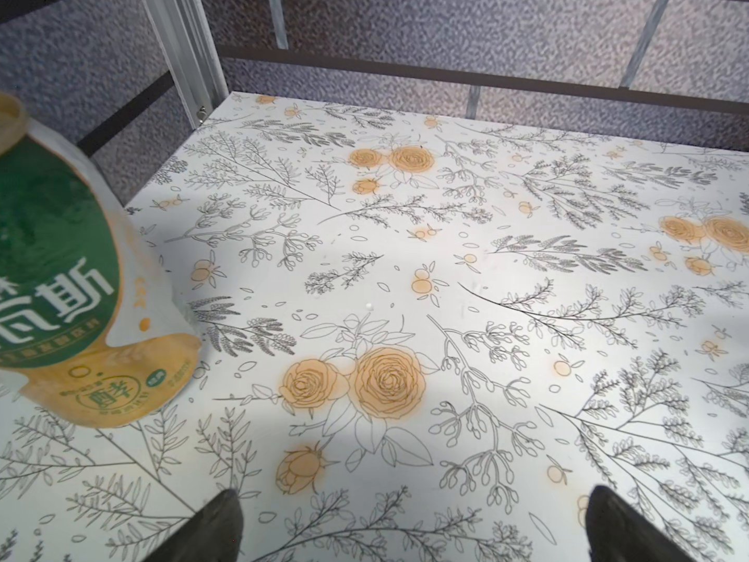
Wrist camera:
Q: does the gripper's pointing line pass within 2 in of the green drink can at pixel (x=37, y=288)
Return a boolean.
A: false
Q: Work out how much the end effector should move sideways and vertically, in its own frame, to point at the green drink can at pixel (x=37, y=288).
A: left by 4.3 in and up by 1.8 in
